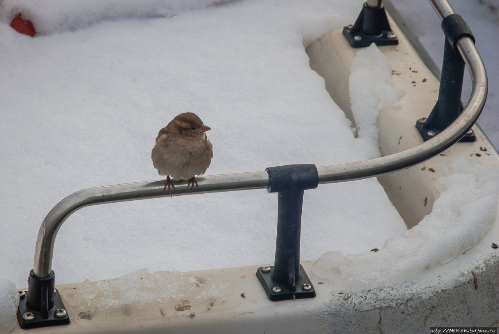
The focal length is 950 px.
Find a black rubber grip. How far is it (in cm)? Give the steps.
Location: (455, 29)
Opposite edges: (447, 16), (473, 42)
Apparent span = √((473 - 447)² + (42 - 16)²) = 37 px
True span ≈ 5.5 cm
Depth = focal length · true span / apparent span = 950 · 5.5 / 37 = 141.2 cm
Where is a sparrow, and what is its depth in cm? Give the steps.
Location: (183, 149)
Opposite edges: (170, 194), (191, 112)
Apparent span = √((191 - 170)² + (194 - 112)²) = 85 px
True span ≈ 10.7 cm
Depth = focal length · true span / apparent span = 950 · 10.7 / 85 = 119.6 cm
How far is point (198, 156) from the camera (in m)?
1.19
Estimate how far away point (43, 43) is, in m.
1.81
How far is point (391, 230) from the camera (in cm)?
147.1
